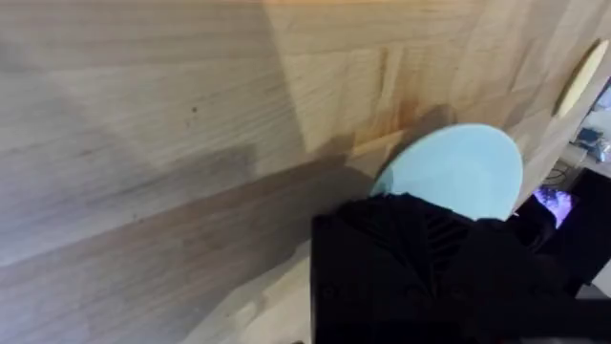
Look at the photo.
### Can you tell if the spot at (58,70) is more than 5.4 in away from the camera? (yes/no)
No.

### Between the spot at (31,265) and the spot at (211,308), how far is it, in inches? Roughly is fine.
Roughly 3 in.

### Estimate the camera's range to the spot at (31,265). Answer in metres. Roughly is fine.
Roughly 0.09 m.

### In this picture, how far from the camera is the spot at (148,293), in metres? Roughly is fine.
Roughly 0.12 m.

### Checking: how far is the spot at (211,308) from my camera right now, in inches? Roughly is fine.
Roughly 6 in.

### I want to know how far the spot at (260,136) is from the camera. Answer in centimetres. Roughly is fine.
Roughly 12 cm.

